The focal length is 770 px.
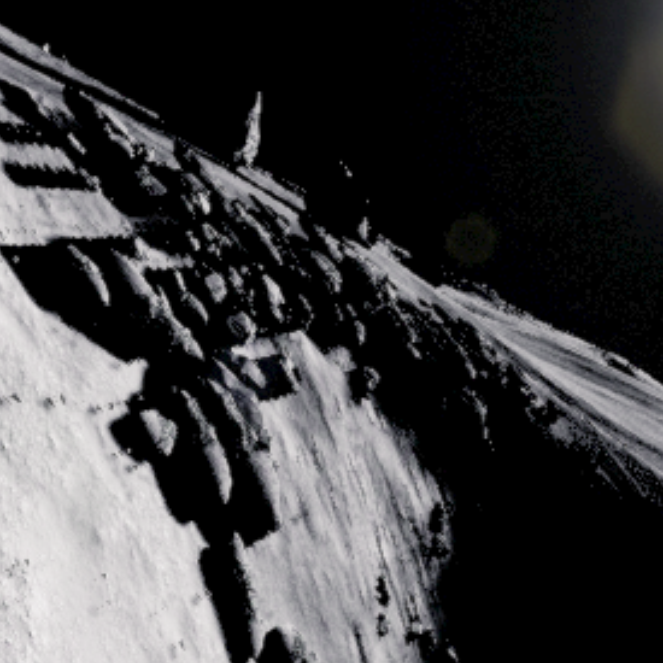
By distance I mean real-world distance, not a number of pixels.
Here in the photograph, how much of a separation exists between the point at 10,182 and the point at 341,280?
44.1ft

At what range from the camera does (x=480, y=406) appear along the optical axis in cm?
2962

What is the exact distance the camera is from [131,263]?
13558mm

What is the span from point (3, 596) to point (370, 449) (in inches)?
551

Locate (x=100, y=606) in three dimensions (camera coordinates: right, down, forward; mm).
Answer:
(-2647, 3154, 9237)

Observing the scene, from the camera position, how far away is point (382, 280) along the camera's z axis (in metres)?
28.0

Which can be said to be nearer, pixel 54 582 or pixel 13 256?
pixel 54 582

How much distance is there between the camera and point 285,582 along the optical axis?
14.6 metres

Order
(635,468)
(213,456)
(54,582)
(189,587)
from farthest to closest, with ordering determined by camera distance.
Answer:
(635,468) > (213,456) > (189,587) > (54,582)

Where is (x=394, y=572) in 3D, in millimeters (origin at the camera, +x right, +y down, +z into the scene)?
(1606, 5964, 19444)

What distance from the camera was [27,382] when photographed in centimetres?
979

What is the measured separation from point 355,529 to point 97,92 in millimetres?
45011

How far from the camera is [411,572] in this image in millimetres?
20321

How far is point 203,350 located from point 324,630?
5.90 meters

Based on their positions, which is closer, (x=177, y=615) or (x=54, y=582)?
(x=54, y=582)

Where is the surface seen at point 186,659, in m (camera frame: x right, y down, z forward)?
(-1.89, 4.32, 10.56)

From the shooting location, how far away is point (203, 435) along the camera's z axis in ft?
42.6

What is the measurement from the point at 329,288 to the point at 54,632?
53.0ft

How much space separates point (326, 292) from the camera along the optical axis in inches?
931

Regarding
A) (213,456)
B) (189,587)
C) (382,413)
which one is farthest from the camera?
(382,413)

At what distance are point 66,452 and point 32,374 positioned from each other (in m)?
1.07

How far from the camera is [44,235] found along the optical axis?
41.7 ft
